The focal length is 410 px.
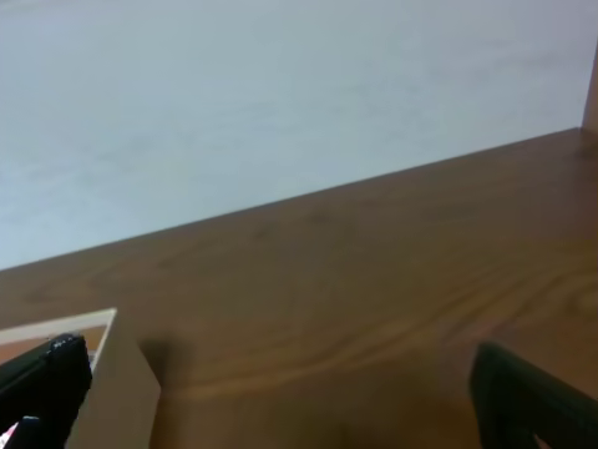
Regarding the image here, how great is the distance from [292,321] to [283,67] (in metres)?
0.347

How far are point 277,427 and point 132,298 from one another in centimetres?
27.8

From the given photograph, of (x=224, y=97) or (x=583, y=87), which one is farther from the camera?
(x=583, y=87)

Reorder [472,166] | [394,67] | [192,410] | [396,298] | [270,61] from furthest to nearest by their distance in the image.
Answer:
[472,166], [394,67], [270,61], [396,298], [192,410]

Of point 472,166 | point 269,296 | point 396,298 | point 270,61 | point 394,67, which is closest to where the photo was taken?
point 396,298

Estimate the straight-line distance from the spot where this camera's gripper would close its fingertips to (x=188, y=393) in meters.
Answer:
0.315

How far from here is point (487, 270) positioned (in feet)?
1.447

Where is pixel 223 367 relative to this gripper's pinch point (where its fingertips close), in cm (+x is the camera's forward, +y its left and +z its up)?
(29.3, 6.7, -10.4)

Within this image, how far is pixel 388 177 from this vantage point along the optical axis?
2.199 ft

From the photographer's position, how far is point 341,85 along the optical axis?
23.22 inches

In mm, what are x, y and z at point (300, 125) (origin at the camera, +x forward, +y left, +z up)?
(605, -2, 148)

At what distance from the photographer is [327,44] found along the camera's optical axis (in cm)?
55.9

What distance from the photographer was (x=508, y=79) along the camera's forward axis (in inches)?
24.93

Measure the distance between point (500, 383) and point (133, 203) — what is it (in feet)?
2.004

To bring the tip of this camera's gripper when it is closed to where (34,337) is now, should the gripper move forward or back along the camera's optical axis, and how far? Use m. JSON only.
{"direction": "forward", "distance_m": 0.223}

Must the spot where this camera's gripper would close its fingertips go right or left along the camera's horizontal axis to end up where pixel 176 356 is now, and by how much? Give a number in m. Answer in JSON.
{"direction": "left", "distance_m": 0.121}

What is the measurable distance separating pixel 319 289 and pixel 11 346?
0.981 feet

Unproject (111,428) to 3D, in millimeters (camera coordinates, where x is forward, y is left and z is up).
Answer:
(272, 130, -142)

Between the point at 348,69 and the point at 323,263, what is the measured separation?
28.4 centimetres

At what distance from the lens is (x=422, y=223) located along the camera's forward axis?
0.537m

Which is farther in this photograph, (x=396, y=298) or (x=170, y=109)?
(x=170, y=109)

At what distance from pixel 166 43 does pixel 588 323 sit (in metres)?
0.555

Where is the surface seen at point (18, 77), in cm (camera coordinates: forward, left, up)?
(50.4, 36.9, 19.3)

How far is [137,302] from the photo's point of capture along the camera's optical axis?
0.500 meters

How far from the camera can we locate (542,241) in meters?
0.465

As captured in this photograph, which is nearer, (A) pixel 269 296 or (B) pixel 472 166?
(A) pixel 269 296

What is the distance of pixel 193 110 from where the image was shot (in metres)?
0.564
